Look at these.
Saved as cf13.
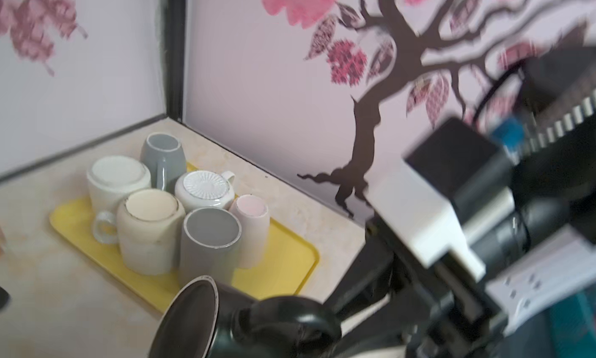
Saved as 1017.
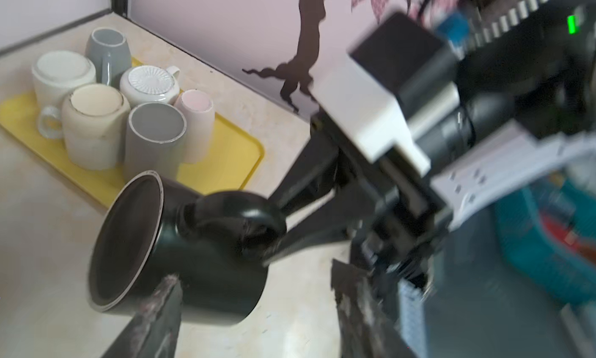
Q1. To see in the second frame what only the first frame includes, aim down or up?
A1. up

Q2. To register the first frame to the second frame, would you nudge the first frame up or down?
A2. up

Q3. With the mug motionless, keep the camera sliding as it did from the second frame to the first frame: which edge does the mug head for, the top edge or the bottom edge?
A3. the bottom edge

